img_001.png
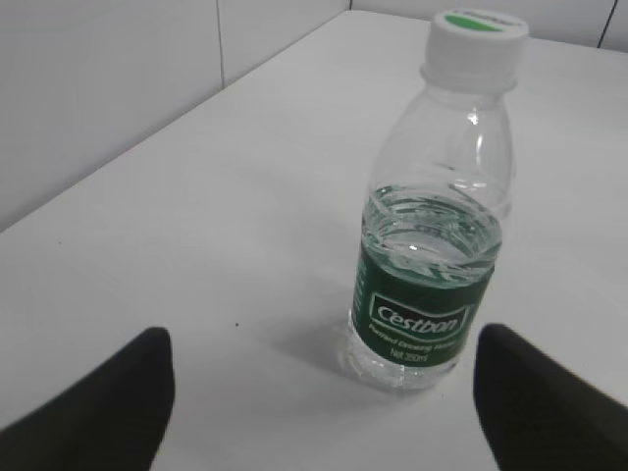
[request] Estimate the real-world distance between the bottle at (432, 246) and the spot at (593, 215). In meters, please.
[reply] 0.26
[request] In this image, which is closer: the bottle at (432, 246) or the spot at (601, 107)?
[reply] bottle at (432, 246)
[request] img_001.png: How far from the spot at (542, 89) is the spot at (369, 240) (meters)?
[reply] 0.48
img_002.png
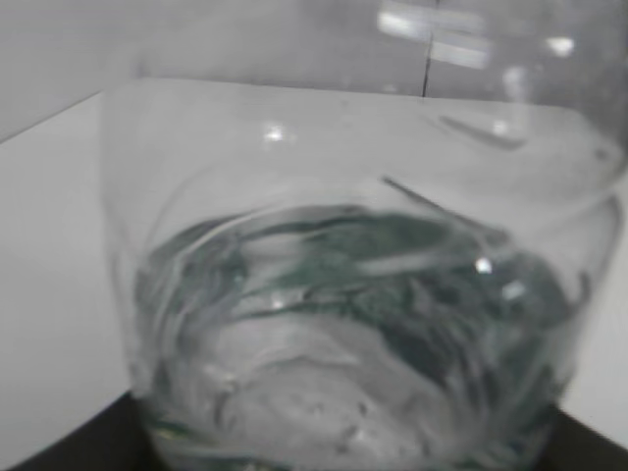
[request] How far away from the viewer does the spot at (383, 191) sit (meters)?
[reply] 0.37
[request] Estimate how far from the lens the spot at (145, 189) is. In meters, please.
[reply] 0.36
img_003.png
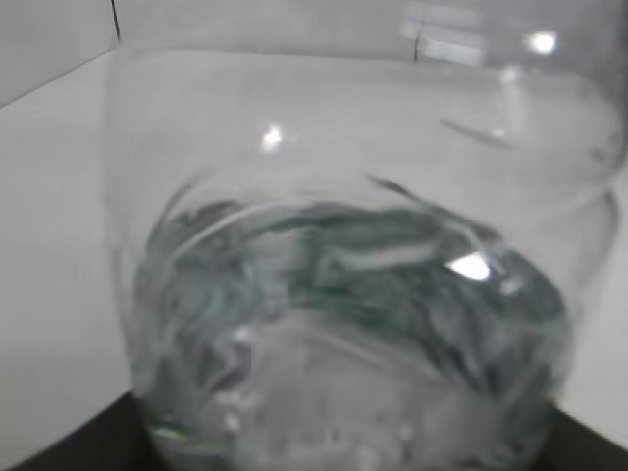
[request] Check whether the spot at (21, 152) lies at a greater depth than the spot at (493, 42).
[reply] No.
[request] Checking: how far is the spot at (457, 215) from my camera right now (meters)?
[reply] 0.31
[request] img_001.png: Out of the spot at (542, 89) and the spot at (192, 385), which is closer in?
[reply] spot at (192, 385)
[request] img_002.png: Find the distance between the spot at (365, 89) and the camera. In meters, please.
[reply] 0.66
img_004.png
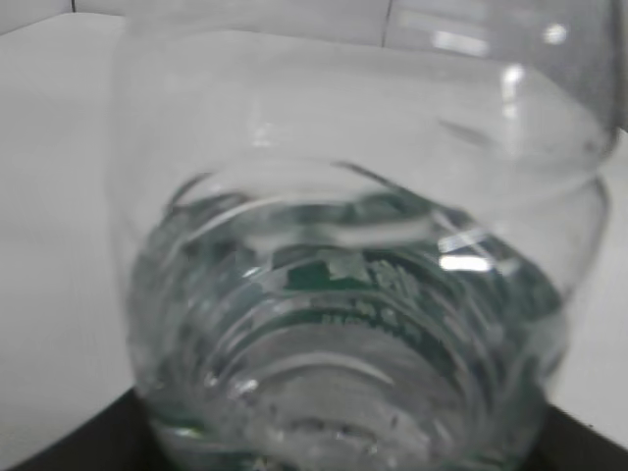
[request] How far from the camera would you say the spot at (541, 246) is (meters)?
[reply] 0.26
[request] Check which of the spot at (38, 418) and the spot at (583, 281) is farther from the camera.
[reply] spot at (583, 281)
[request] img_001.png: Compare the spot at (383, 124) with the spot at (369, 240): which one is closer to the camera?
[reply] spot at (369, 240)
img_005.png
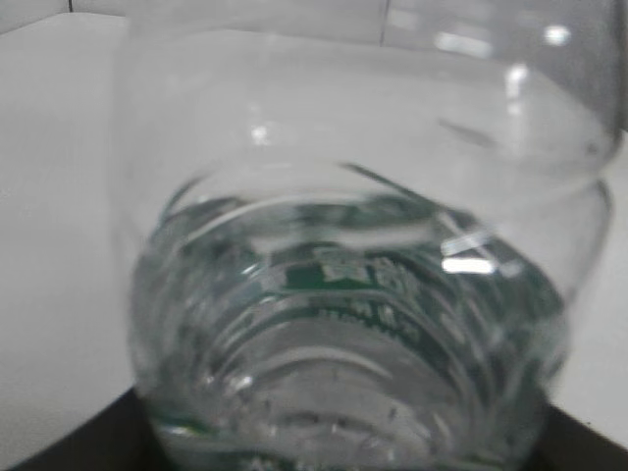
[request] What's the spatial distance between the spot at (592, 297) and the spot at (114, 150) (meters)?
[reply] 0.28
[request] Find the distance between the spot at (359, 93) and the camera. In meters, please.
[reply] 0.46
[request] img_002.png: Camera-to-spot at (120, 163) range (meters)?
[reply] 0.40
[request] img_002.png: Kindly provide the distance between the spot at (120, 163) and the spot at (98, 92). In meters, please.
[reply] 0.23
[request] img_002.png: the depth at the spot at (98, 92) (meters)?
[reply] 0.59
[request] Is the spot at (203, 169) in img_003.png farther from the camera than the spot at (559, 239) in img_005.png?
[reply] Yes.
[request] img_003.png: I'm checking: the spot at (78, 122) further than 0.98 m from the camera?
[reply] No.
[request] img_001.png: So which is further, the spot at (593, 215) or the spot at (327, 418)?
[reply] spot at (593, 215)
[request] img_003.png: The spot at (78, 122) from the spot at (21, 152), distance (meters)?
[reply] 0.07
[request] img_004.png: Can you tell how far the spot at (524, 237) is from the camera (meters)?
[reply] 0.27
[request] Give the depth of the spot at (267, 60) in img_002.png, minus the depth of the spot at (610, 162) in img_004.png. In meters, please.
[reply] 0.27
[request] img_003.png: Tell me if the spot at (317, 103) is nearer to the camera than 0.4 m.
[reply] No.
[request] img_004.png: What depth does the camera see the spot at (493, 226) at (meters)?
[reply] 0.28
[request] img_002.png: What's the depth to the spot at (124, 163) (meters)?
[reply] 0.40
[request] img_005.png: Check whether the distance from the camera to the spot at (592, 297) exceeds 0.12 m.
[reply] Yes.
